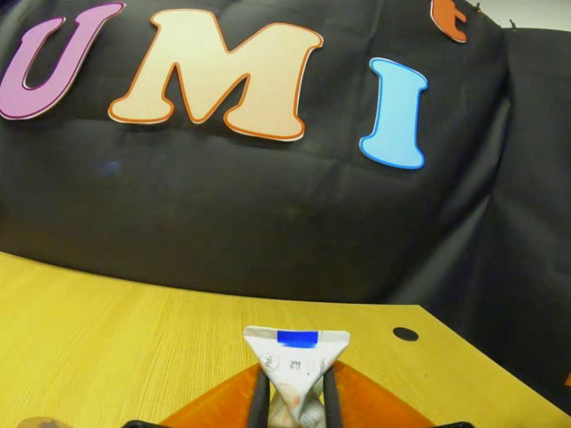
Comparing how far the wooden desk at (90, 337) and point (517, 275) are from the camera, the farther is point (517, 275).
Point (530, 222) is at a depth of four hundred fifty-eight millimetres.
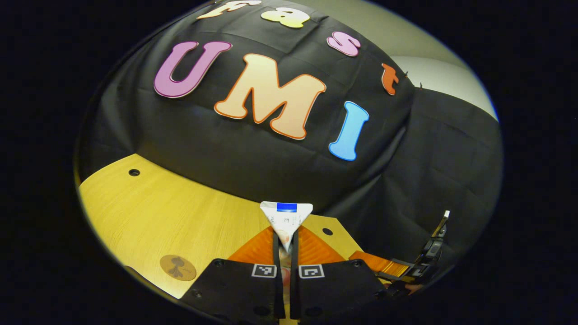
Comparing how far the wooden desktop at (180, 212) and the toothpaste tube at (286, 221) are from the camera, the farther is the wooden desktop.
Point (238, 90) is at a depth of four hundred one millimetres.
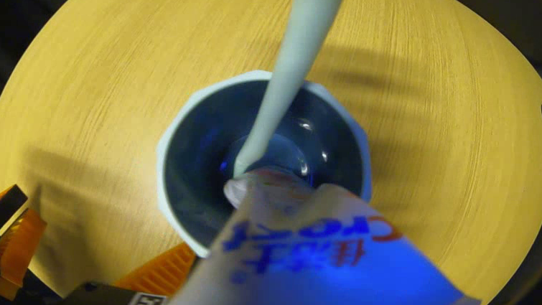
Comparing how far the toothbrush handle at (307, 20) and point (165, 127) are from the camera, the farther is point (165, 127).
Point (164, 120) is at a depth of one hundred eighty-four millimetres.
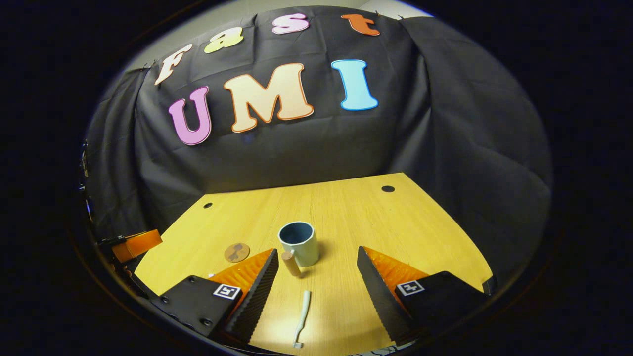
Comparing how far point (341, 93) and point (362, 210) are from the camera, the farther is point (341, 93).
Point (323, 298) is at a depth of two hundred twenty-six millimetres.
